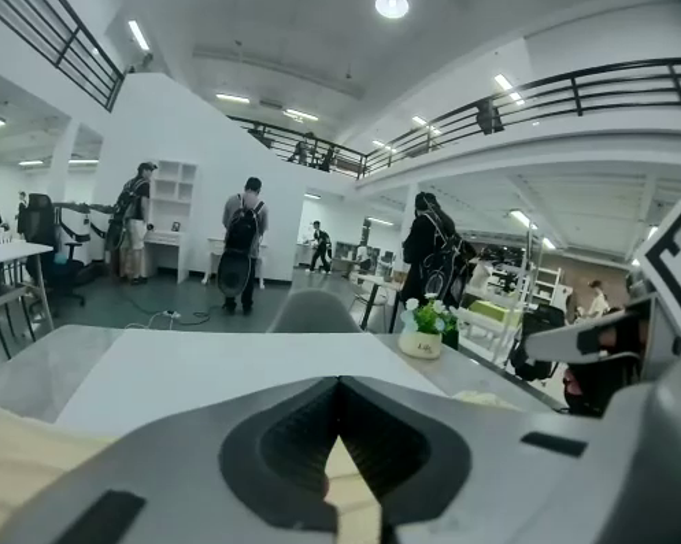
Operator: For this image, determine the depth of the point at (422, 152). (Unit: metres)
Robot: roughly 3.822 metres
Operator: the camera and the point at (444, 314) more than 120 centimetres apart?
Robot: no
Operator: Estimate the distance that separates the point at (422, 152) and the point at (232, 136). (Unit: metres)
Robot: roughly 3.677 metres
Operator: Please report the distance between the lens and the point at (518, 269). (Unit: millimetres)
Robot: roughly 1945 millimetres
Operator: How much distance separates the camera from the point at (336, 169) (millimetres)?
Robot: roughly 5761 millimetres
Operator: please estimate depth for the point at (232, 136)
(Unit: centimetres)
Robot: roughly 293.9 centimetres
